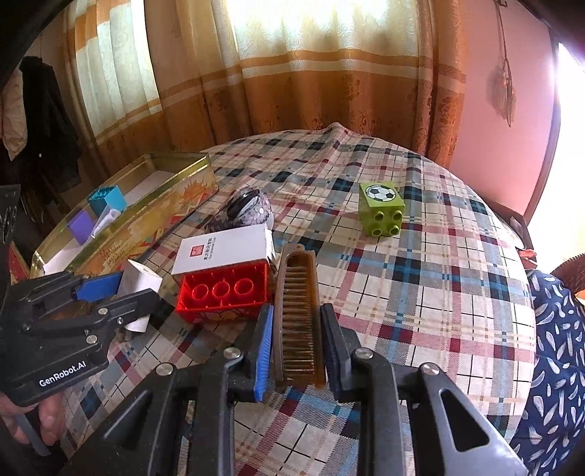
(1) Measured from the camera, is pixel x=417, y=255 farther than pixel x=357, y=65? Yes or no?
Solution: No.
(2) Guess how far pixel x=132, y=311 is from the lens.
Solution: Pixel x=132, y=311 is at a depth of 115 millimetres.
(3) At what distance from the camera does pixel x=355, y=345 appear?
Solution: Seen from the camera, pixel x=355, y=345 lies at a depth of 83 millimetres.
(4) Checking: how far is pixel x=232, y=299 from pixel x=132, y=311?
Solution: A string stretched from pixel x=232, y=299 to pixel x=132, y=311 would measure 71 millimetres.
(5) From where this photo was taken, how far away is pixel x=232, y=299?
Solution: Pixel x=232, y=299 has a depth from the camera of 138 millimetres.
(6) please estimate depth for pixel x=234, y=92
Solution: Judging by eye, pixel x=234, y=92 is 557 millimetres from the camera.
(7) Depth estimate for pixel x=268, y=252, please.
Solution: From where the picture was taken, pixel x=268, y=252 is about 154 millimetres away.
